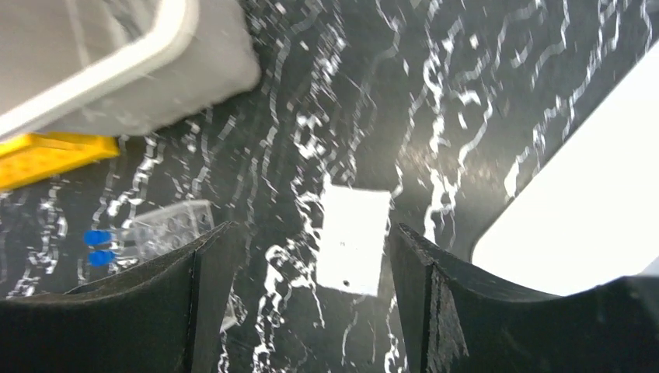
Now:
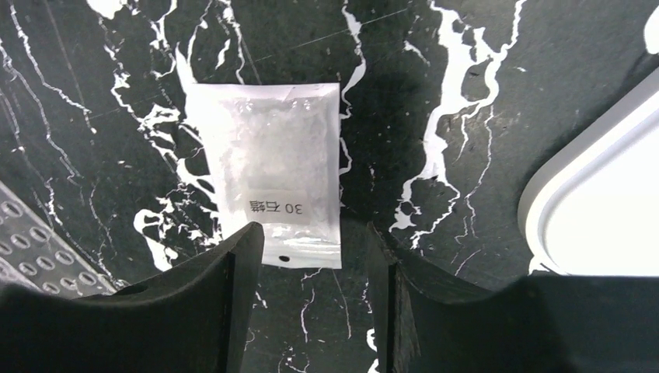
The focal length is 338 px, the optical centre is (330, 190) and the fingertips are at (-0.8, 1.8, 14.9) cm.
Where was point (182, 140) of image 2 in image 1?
[314, 210]
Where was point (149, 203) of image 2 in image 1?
[282, 242]
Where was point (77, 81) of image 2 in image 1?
[278, 179]
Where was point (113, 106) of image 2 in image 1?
[288, 190]
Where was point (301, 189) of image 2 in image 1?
[366, 240]
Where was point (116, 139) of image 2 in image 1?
[282, 205]
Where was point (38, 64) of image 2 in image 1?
[266, 170]
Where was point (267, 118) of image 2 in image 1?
[357, 202]
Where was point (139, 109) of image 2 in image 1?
[300, 193]
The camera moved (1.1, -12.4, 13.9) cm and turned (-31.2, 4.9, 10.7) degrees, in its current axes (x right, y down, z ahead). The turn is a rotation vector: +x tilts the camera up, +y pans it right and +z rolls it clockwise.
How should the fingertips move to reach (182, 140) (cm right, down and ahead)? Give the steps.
Match in image 1: (314, 210)
Lens distortion: small
With the camera's turn undone = (314, 210) rotated by (31.2, -4.9, -10.7) degrees = (266, 18)
Disparity in y = 18 - 140 = -122 px
Pixels from centre = 18 - 190 = -172 px
Depth = (focal length × move down - pixels from centre × move ahead) / disparity = (338 × (-12.4) - (-172) × 13.9) / (-122) = (-4191.2 - (-2390.8)) / (-122) = -1800.4 / (-122) = 14.8 cm
Right of the camera = (x - centre x) × depth / focal length = (182 - 330) × 14.8 / 338 = -6.5 cm
Down from the camera = (y - centre y) × depth / focal length = (140 - 190) × 14.8 / 338 = -2.2 cm
From the fingertips = (right, down, depth) - fingertips = (-6.5, -2.2, 14.8) - (-0.8, 1.8, 14.9) = (-5.7, -4.0, -0.1) cm
Between the fingers? no
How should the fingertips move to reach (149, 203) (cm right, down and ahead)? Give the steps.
Match in image 1: (282, 242)
Lens distortion: small
With the camera's turn undone = (282, 242) rotated by (31.2, -4.9, -10.7) degrees = (241, 63)
Disparity in y = 63 - 203 = -140 px
Pixels from centre = 63 - 190 = -127 px
Depth = (focal length × move down - pixels from centre × move ahead) / disparity = (338 × (-12.4) - (-127) × 13.9) / (-140) = (-4191.2 - (-1765.3)) / (-140) = -2425.9 / (-140) = 17.3 cm
Right of the camera = (x - centre x) × depth / focal length = (149 - 330) × 17.3 / 338 = -9.3 cm
Down from the camera = (y - centre y) × depth / focal length = (203 - 190) × 17.3 / 338 = 0.7 cm
From the fingertips = (right, down, depth) - fingertips = (-9.3, 0.7, 17.3) - (-0.8, 1.8, 14.9) = (-8.5, -1.1, 2.4) cm
Between the fingers? no
